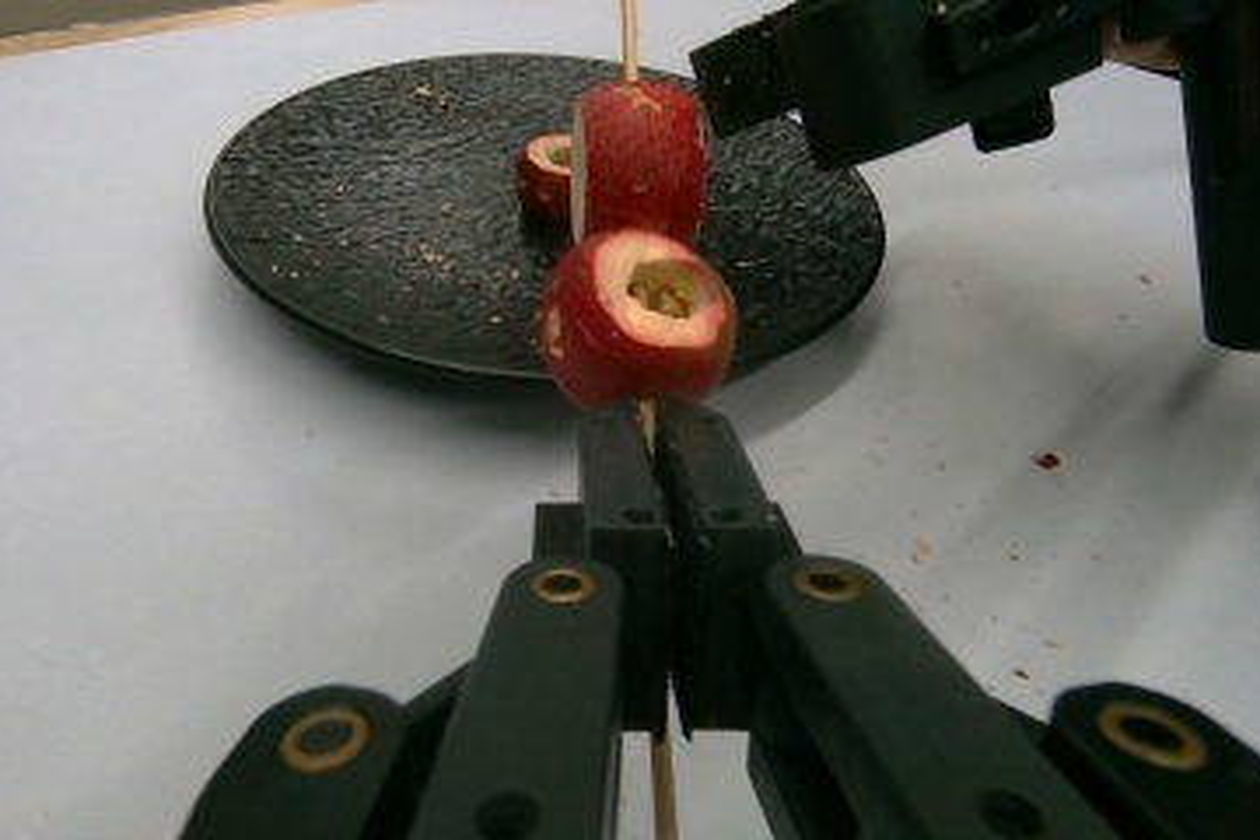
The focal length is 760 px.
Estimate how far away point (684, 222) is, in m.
0.139
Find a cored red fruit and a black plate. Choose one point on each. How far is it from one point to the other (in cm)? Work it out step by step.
Cored red fruit: at (635, 330), depth ≈ 11.0 cm
Black plate: at (372, 236), depth ≈ 22.9 cm
Difference in the image plane ≈ 8.1 cm
Depth difference = 22.9 - 11.0 = 11.9 cm
Distance = √(difference in the image plane² + depth difference²) = √(8.1² + 11.9²) = 14.4 cm
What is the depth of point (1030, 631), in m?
0.159
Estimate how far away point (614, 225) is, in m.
0.130
